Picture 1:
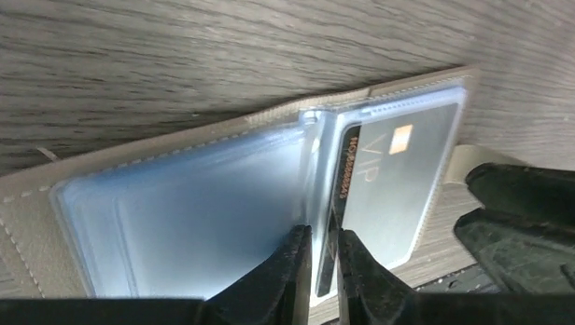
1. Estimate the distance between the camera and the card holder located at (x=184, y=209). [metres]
Looks like 0.110 meters.
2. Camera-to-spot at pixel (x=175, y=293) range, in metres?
Close to 0.122 meters.
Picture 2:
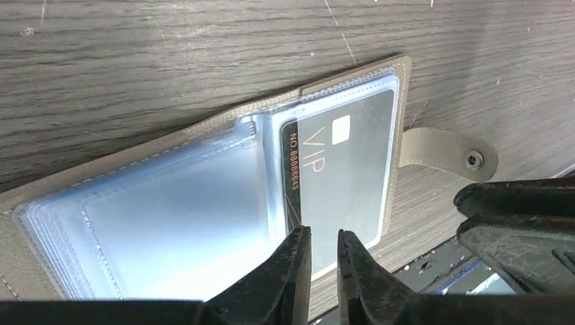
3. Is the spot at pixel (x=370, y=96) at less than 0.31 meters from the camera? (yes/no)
Yes.
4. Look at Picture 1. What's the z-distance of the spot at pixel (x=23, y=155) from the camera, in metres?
The camera is 0.088 meters from the spot at pixel (x=23, y=155).
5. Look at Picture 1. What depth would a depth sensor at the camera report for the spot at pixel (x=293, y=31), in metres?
Estimated at 0.105 meters.
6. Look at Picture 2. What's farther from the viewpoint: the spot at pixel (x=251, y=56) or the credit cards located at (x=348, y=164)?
I think the credit cards located at (x=348, y=164).
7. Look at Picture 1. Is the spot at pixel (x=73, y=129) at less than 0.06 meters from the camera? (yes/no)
No.
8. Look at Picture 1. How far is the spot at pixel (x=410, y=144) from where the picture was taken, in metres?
Roughly 0.150 meters from the viewpoint.
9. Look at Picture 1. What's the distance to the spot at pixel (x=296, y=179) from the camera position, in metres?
Depth: 0.128 meters.
